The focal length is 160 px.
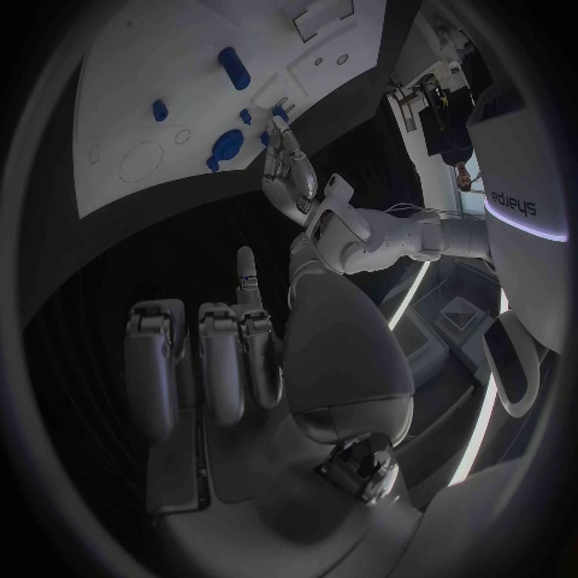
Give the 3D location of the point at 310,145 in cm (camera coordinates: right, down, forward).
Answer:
(9.4, -43.6, 51.7)

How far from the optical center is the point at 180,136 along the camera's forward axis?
0.149 meters

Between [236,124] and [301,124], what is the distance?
0.216 metres

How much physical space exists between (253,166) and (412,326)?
2.666m

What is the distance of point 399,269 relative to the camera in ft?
4.304

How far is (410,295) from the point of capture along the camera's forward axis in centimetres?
161.2

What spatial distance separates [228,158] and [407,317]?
9.392ft

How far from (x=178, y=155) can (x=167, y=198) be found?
107 millimetres

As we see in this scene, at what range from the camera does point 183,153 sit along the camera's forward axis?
0.183 m

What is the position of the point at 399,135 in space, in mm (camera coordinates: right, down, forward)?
(1176, -1272, 1137)

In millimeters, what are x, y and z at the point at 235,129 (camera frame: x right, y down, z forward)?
(-85, -217, 216)

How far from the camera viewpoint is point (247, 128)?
9.19 inches

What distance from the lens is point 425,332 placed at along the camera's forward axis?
70.51 inches

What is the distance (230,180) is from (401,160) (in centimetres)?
172.8

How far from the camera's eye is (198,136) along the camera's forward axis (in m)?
0.174

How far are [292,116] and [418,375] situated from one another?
2.460 meters

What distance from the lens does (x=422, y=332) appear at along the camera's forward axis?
1.824 meters

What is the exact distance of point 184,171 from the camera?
0.222 metres
